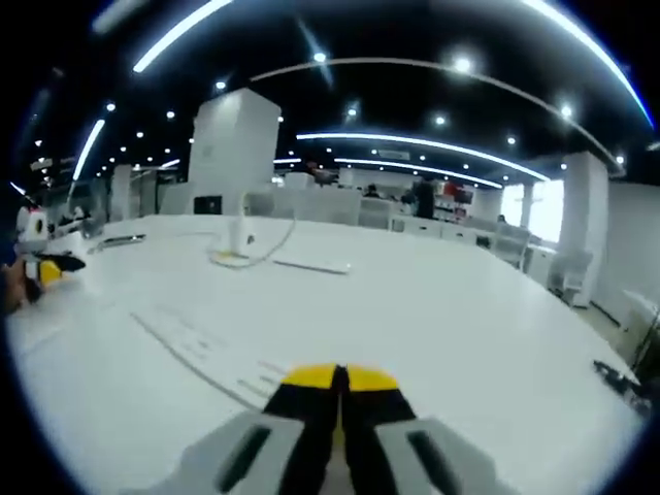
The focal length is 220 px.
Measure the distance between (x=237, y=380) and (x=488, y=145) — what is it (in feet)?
16.998

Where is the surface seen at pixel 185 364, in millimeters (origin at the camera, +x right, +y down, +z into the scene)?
(-105, 70, 111)

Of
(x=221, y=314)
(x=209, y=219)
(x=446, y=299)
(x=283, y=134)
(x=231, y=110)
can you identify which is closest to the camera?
(x=221, y=314)

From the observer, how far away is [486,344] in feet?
0.527

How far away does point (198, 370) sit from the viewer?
11.0 centimetres

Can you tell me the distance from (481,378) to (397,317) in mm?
108

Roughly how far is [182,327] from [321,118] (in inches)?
178.37

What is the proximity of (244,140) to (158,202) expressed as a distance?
3.595 m

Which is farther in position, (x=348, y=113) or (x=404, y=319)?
(x=348, y=113)

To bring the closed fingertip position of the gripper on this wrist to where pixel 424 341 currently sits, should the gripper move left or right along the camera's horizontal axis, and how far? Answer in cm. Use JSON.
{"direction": "right", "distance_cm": 6.5}

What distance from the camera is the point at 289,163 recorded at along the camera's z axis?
4706mm

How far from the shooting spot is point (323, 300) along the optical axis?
235mm

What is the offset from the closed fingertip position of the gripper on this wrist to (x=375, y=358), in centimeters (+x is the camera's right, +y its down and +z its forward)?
(1.7, 1.5, 2.1)

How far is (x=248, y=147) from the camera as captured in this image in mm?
2492

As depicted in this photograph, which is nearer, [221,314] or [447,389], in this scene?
[447,389]

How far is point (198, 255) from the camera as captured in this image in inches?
13.91

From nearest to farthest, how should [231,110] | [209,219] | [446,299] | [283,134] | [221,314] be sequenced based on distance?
[221,314]
[446,299]
[209,219]
[231,110]
[283,134]

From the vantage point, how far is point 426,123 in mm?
3235

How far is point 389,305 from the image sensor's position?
0.237 meters

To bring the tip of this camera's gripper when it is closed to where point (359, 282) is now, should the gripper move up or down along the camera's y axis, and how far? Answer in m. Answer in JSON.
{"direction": "up", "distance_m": 0.030}

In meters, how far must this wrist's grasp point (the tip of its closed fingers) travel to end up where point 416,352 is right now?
0.061

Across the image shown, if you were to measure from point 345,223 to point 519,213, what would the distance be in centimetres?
479.1

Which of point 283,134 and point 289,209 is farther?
point 283,134

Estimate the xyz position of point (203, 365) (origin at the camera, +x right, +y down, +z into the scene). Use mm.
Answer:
(-91, 69, 116)

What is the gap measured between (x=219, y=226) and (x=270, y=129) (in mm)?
2927

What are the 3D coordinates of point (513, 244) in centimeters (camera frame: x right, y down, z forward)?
(175.1, -18.9, 164.2)

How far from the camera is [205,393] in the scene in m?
0.094
